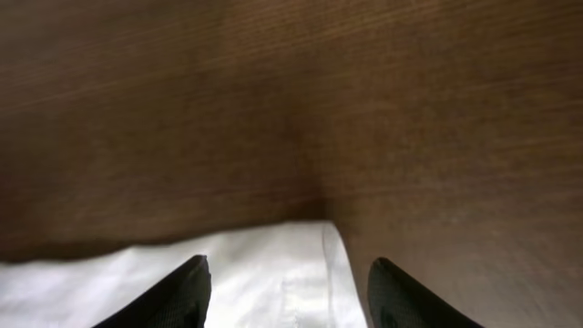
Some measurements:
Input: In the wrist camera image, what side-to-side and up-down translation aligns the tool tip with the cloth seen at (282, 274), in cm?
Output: 0.3 cm to the left and 3.3 cm down.
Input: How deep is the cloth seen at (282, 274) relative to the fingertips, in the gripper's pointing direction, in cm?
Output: Approximately 3.2 cm.
